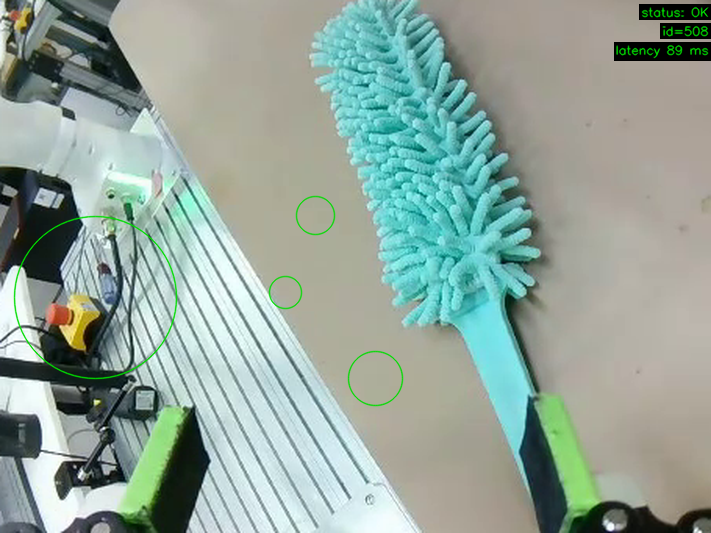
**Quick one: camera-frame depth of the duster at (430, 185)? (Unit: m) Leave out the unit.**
0.379

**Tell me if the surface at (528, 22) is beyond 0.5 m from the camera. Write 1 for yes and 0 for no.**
0

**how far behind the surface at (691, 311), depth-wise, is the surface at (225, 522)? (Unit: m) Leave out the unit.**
0.378

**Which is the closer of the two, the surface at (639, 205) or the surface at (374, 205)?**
surface at (639, 205)

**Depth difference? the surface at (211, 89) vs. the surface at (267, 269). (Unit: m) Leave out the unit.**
0.126

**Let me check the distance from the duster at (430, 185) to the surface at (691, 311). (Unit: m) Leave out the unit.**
0.189

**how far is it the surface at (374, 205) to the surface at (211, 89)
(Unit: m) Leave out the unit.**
0.330

